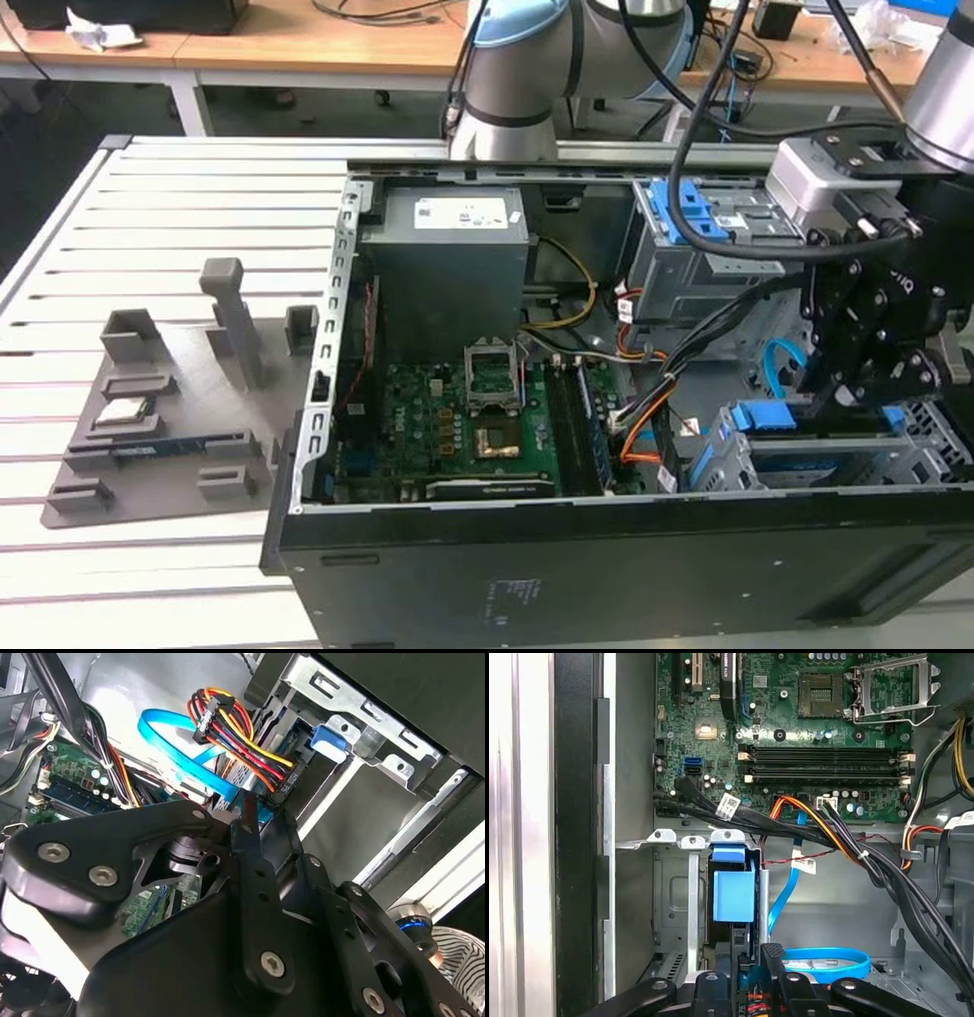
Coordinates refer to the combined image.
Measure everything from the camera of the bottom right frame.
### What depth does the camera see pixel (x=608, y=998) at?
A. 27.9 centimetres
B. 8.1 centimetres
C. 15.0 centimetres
C. 15.0 centimetres

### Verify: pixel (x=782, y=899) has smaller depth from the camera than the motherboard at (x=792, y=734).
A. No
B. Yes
B. Yes

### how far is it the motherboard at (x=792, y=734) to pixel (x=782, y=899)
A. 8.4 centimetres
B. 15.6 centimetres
B. 15.6 centimetres

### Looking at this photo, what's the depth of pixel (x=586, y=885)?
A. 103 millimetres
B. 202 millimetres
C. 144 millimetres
C. 144 millimetres

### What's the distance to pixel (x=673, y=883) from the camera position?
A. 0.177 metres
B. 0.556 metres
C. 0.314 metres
C. 0.314 metres

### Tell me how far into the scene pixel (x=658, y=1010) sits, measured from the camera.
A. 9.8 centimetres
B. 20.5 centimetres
A. 9.8 centimetres

